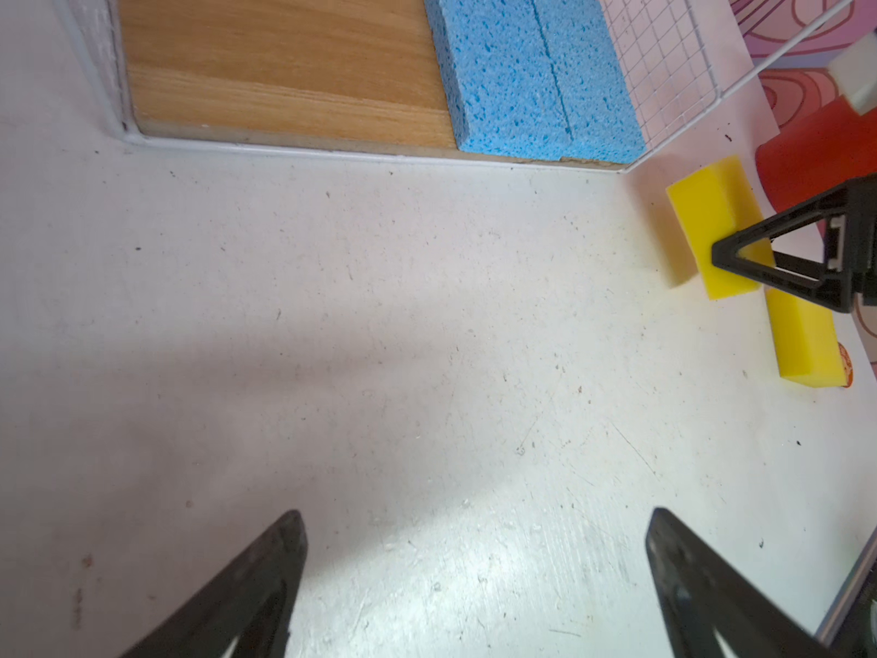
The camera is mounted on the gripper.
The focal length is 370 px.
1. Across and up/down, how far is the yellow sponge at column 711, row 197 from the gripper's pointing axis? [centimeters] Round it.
Go 17 centimeters to the right and 5 centimeters up.
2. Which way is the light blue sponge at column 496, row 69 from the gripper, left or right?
I'm going with right.
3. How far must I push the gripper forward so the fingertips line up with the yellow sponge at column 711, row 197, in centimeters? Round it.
The yellow sponge at column 711, row 197: 21 centimeters.
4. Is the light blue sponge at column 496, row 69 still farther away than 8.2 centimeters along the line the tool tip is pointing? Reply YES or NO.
YES
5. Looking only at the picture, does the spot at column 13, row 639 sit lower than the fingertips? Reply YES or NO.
YES.
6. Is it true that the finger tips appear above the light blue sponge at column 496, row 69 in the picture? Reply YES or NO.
NO.
